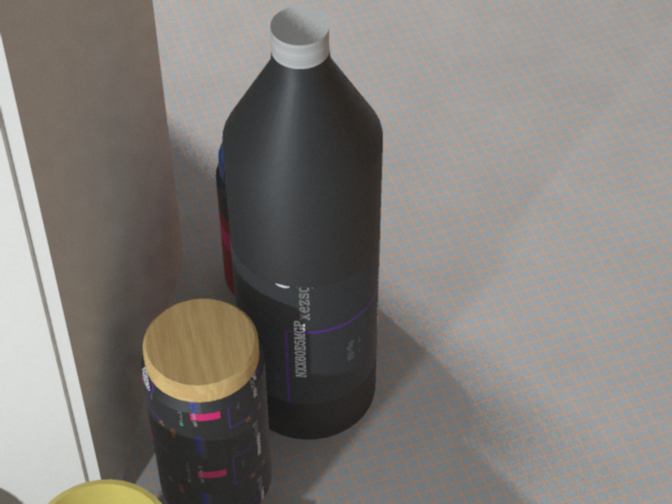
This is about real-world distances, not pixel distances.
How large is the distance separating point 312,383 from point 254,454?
0.204 ft

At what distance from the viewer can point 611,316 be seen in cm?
103.3

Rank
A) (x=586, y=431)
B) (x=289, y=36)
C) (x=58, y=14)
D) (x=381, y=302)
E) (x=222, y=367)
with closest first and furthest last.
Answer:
(x=58, y=14) < (x=289, y=36) < (x=222, y=367) < (x=586, y=431) < (x=381, y=302)

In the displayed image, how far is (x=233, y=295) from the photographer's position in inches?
41.18

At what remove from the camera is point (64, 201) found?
2.457ft

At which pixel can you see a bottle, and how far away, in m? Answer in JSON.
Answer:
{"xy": [307, 228], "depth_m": 0.812}

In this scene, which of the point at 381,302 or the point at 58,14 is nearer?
the point at 58,14

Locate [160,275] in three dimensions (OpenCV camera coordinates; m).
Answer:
(-0.117, 0.015, 0.996)

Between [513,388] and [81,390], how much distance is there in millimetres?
309

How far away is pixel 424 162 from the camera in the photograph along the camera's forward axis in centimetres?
112.9

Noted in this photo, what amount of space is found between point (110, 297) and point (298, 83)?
0.609ft

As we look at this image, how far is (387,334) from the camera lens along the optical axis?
1.023m

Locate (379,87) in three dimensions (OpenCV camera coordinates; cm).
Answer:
(3.4, -12.9, 118.2)

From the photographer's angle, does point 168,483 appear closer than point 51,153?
No

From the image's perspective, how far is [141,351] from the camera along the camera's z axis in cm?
96.4

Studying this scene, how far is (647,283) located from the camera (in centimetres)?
105.2

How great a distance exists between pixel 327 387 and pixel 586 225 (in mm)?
267

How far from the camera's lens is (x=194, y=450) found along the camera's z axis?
860 mm
